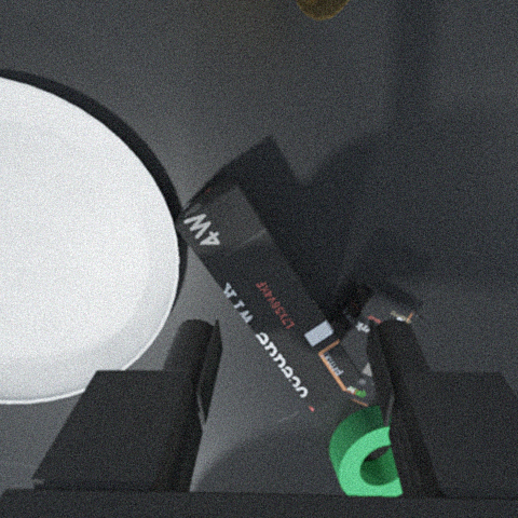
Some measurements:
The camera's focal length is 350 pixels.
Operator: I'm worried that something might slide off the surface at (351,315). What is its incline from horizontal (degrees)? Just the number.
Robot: 89
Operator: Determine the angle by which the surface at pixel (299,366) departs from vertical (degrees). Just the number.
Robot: 90
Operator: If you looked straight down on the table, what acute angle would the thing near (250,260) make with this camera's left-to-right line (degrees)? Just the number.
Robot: 57
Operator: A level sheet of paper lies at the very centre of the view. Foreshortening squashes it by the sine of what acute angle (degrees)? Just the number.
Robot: 72
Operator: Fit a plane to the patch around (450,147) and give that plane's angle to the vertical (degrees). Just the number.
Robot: 90
